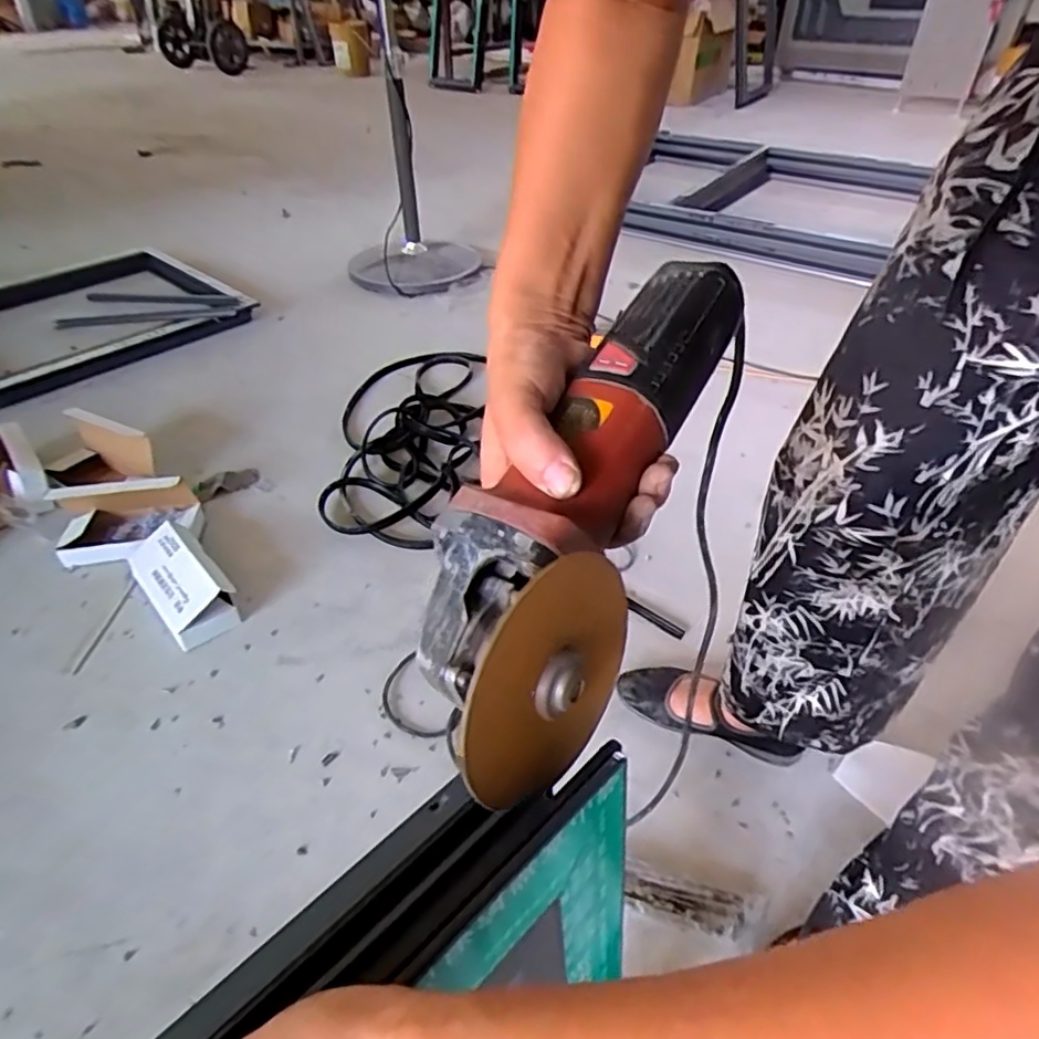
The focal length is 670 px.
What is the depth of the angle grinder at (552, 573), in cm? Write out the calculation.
Opposite edges: (676, 259), (486, 807)
Actual span ≈ 26.4 cm
Apparent span = √((676 − 486)² + (807 − 259)²) = 580 px
Distance = focal length × actual span ÷ apparent span = 670 × 26.4 ÷ 580 = 30.5 cm
